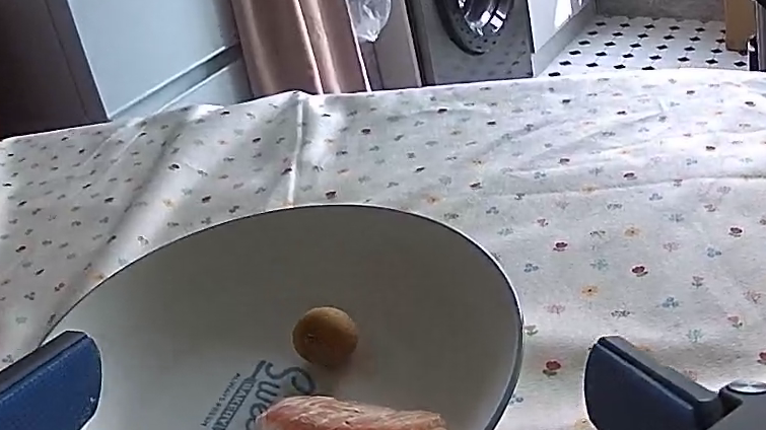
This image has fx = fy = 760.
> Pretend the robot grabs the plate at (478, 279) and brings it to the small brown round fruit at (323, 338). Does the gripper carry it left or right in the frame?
left
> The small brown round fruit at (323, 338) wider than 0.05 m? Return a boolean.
False
